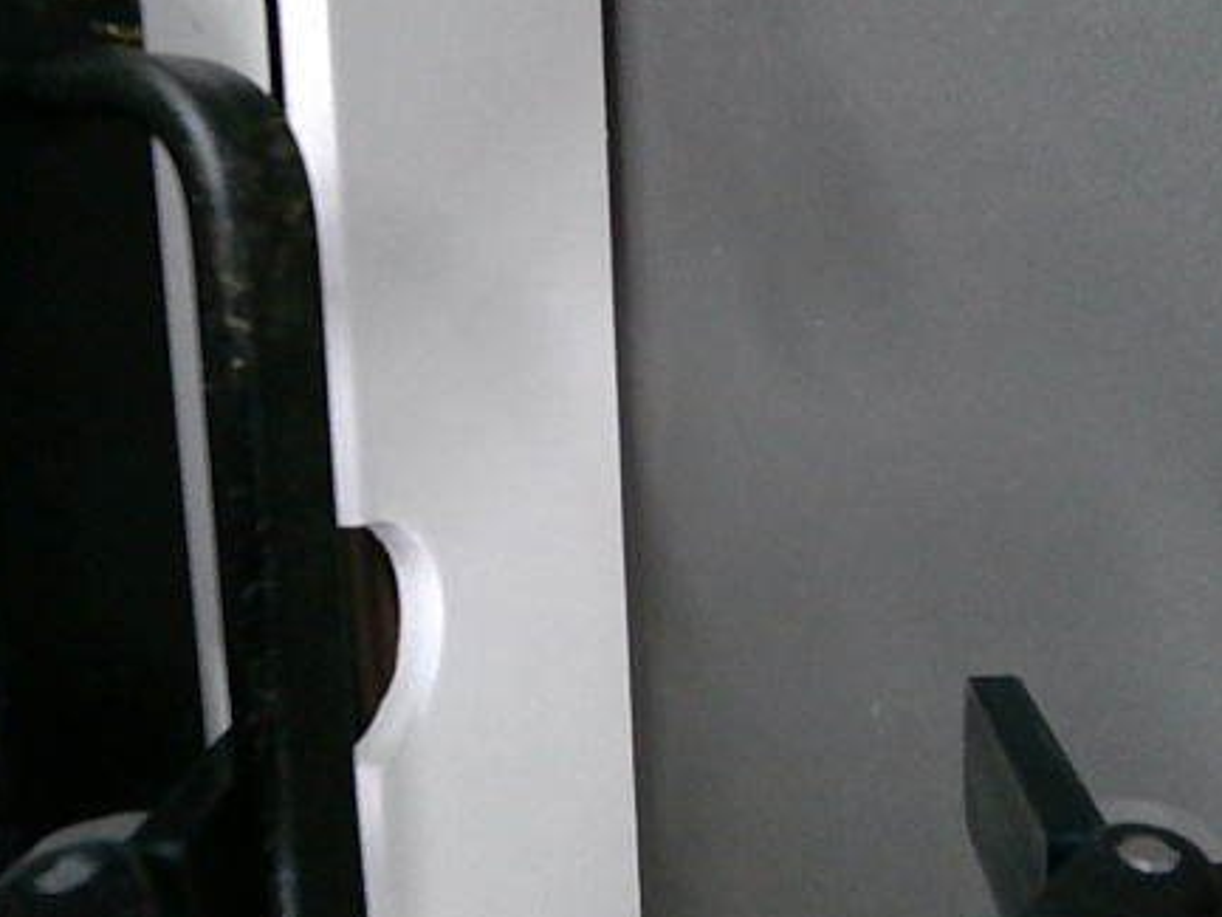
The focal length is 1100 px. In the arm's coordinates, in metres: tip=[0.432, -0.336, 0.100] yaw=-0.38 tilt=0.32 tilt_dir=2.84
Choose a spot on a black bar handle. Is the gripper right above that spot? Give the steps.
Black bar handle: at (261, 498)
Spot straight below the gripper: (816, 545)
Error right in the image ~ -0.021 m
Error up in the image ~ 0.052 m
Image right, in the arm's axes = (cos(yaw), sin(yaw)) = (cos(-0.38), sin(-0.38)) = (0.929, -0.371)
Image up, in the arm's axes = (-sin(yaw), cos(yaw)) = (0.371, 0.929)
Move = error right * image right + error up * image up = -0.021 * (0.929, -0.371) + 0.052 * (0.371, 0.929) = (0.000, 0.056) m
New position = tip + move = (0.432, -0.336) + (0.000, 0.056) = (0.432, -0.280) m
Distance to move = sqrt(0.000**2 + 0.056**2) = 0.056 m
Lined up (within 0.02 m)? 0.056 >= 0.02, so no
